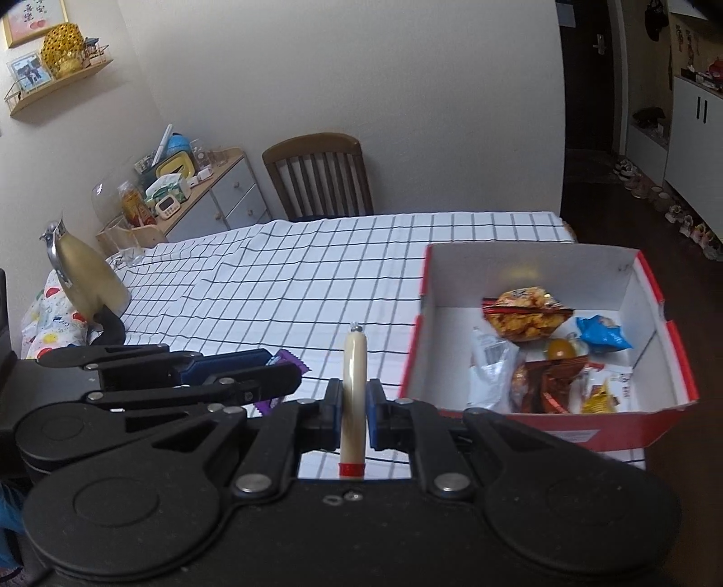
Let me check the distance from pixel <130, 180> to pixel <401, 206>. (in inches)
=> 43.4 in
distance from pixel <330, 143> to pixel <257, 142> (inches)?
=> 13.4 in
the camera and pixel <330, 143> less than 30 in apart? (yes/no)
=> No
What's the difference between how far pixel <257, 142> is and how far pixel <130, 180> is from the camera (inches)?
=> 8.6 in
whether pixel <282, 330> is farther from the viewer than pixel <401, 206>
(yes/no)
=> No
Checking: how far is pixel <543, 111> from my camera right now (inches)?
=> 36.1 in
